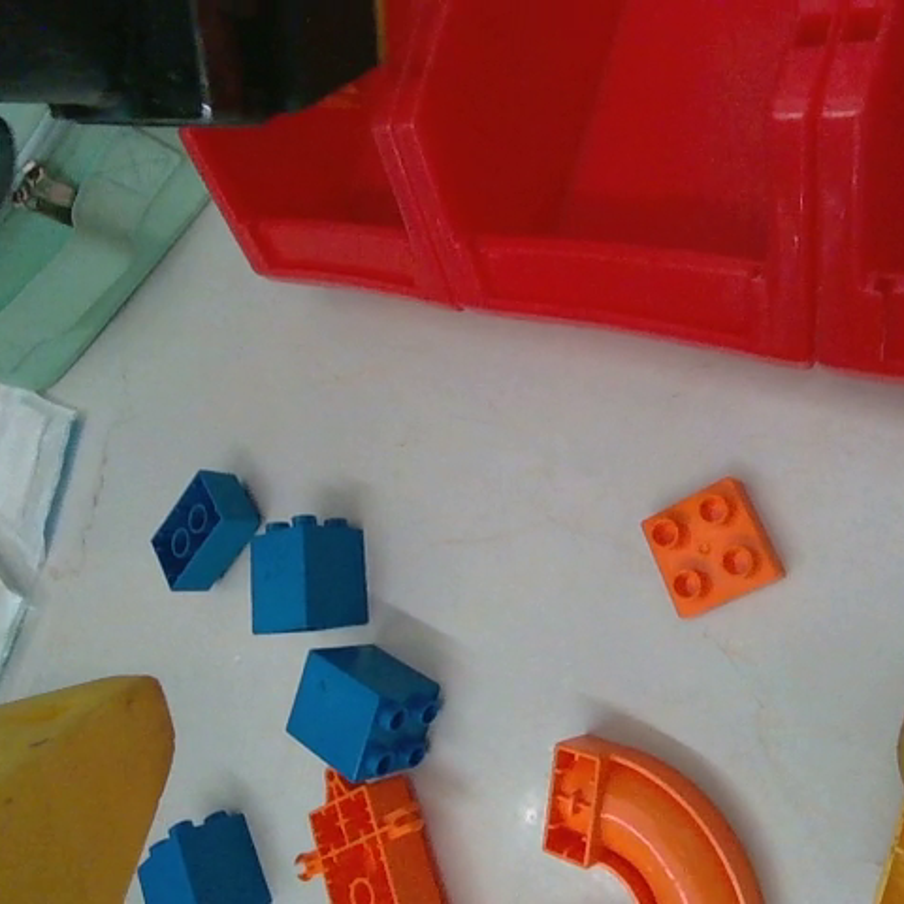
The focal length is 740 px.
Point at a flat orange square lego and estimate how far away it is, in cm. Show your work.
Position in the image: (712, 547)
Endpoints: (685, 498), (736, 599)
Apparent span = sqrt((736 - 685)**2 + (599 - 498)**2) = 113 px
Physical span ~ 3.2 cm
Depth = focal length * physical span / apparent span = 740 * 3.2 / 113 = 21.0 cm
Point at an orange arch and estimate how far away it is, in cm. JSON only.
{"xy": [652, 829], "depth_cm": 20.5}
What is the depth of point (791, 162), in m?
0.153
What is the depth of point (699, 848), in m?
0.198
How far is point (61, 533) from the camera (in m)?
0.444
